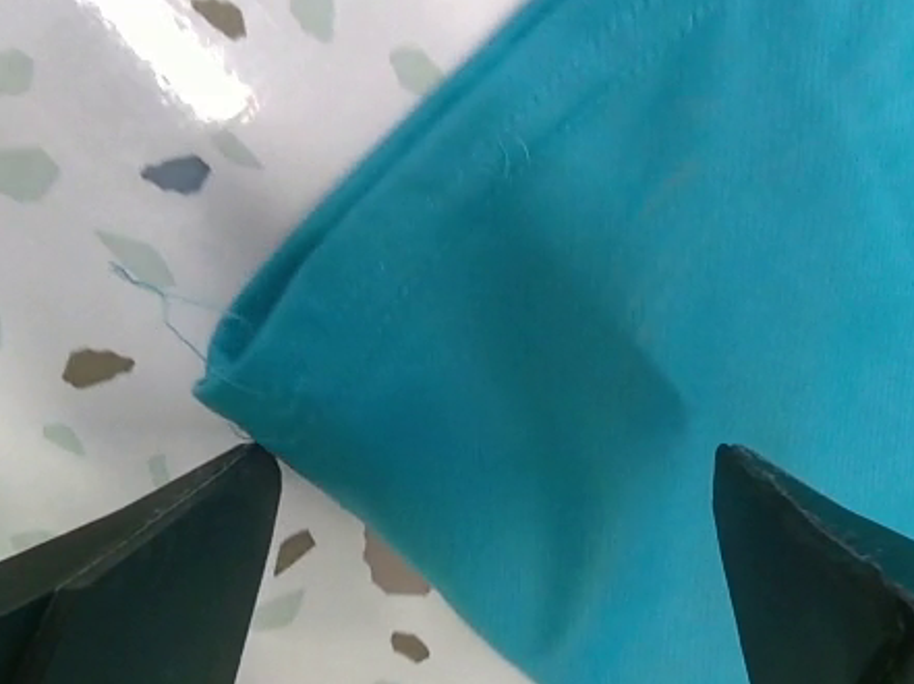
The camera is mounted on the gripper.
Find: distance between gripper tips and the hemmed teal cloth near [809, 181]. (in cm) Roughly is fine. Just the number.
8

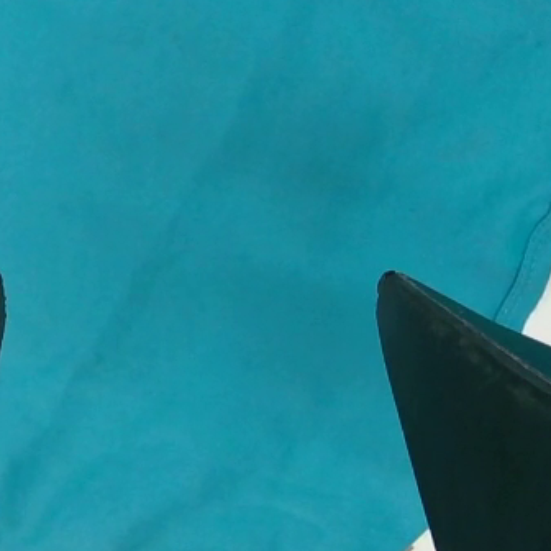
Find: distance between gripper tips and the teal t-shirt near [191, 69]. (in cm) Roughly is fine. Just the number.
13

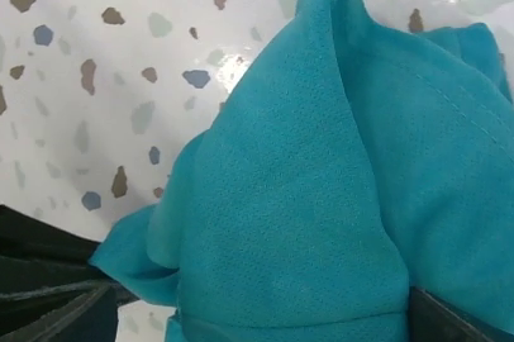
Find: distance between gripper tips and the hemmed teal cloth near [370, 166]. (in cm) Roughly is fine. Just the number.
5

